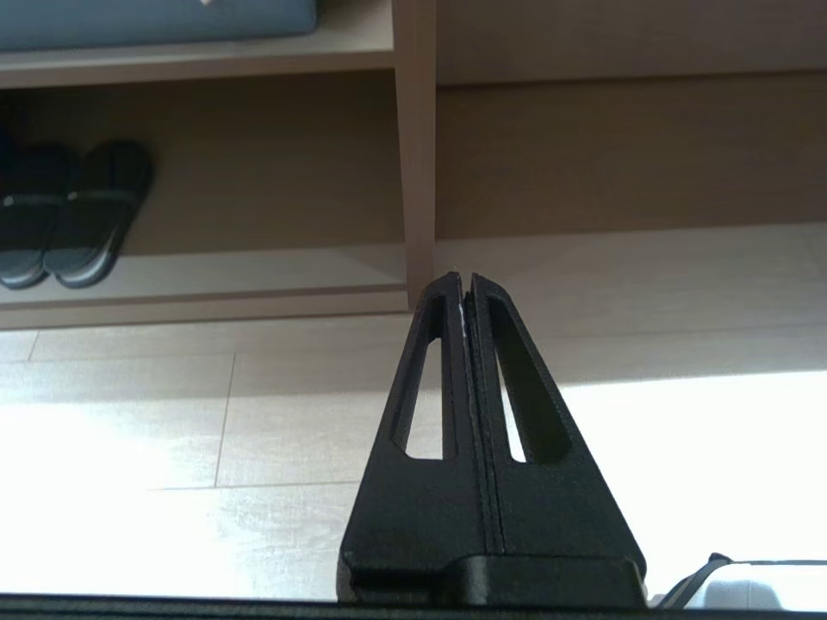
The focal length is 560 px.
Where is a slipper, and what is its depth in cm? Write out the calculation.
Pixel: (100, 207)
Edges: (68, 200), (128, 226)
Size in the image = sqrt((128 - 68)**2 + (226 - 200)**2) = 65 px
Real size ~ 10.0 cm
Depth = focal length * real size / size in the image = 560 * 10.0 / 65 = 86.2 cm
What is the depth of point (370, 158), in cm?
91.0
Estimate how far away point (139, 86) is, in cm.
100.4
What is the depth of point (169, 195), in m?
0.885
